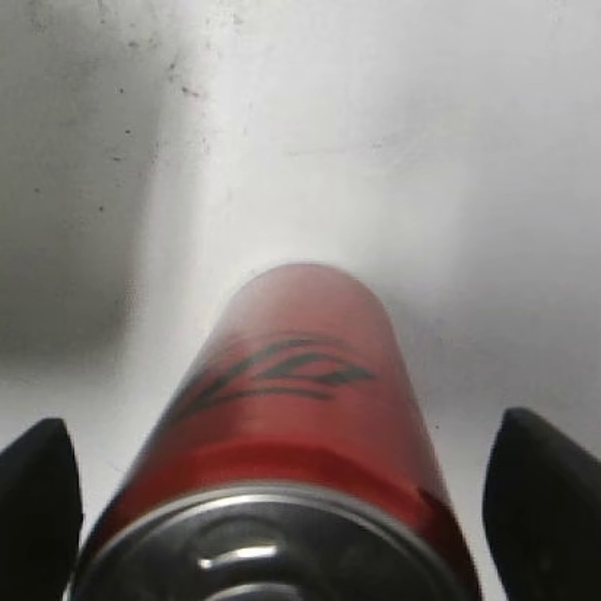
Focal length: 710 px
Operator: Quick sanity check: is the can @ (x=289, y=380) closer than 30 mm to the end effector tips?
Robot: yes
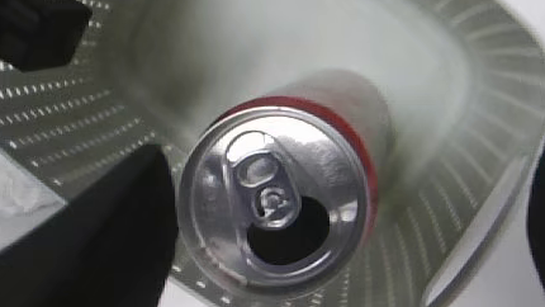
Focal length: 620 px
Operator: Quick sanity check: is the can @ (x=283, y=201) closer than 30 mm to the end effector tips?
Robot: no
